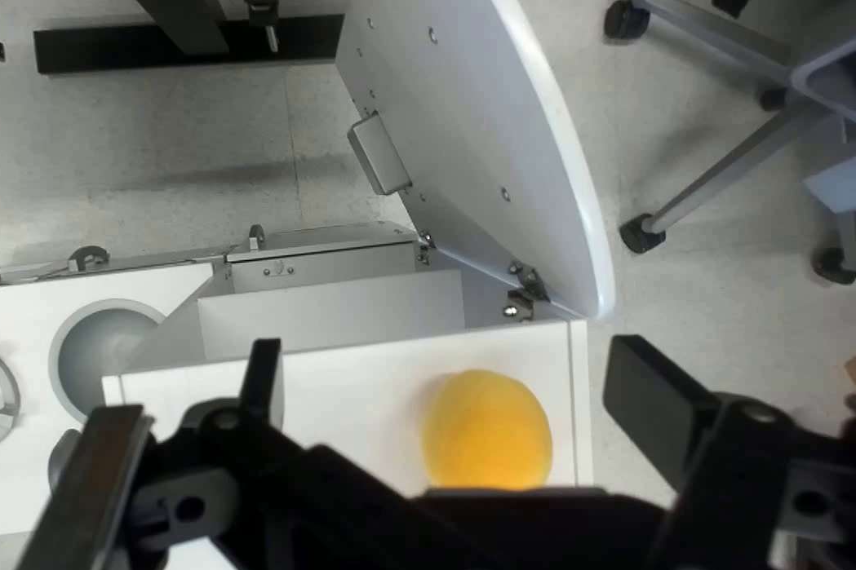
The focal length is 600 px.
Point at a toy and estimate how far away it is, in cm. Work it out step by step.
Location: (486, 427)
Endpoints: (419, 429), (549, 429)
Size in the image = 549 - 419 = 130 px
Actual size ≈ 6.1 cm
Distance = focal length · actual size / size in the image = 600 · 6.1 / 130 = 28.2 cm
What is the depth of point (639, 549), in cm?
8.5
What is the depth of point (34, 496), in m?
0.723
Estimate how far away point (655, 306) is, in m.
1.177
